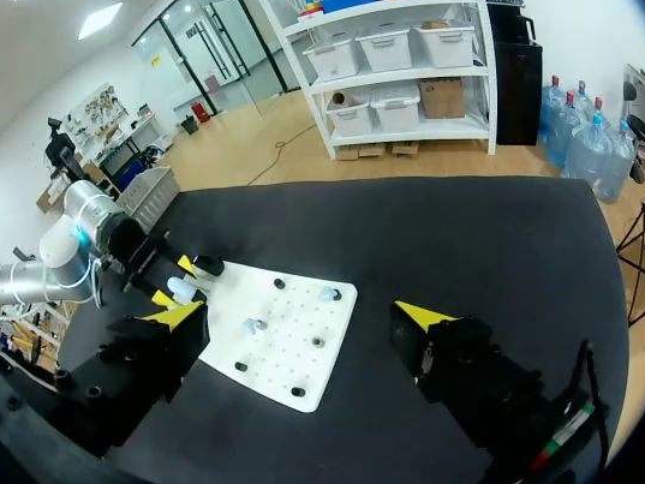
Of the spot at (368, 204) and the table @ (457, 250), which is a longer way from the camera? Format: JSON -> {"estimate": "spot at (368, 204)"}
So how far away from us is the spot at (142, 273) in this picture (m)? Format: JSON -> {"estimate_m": 0.338}
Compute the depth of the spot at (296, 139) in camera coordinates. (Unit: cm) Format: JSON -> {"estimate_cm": 218.6}
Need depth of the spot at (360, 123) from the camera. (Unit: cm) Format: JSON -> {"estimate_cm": 149.3}
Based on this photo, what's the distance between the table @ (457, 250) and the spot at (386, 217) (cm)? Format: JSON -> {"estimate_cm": 11.2}
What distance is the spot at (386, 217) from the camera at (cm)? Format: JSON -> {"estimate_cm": 35.2}
